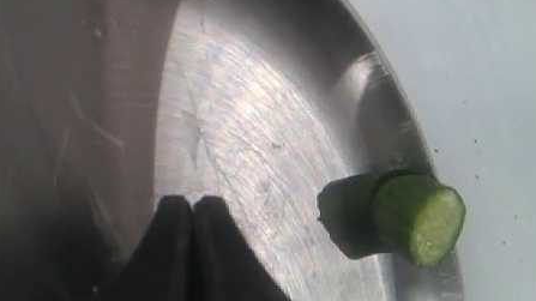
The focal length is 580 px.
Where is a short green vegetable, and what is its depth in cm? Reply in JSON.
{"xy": [417, 211], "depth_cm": 18.5}
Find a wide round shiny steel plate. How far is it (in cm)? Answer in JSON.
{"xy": [58, 36], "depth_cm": 12.1}
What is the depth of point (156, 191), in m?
0.135
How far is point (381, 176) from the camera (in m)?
0.199
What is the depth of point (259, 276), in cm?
8.6
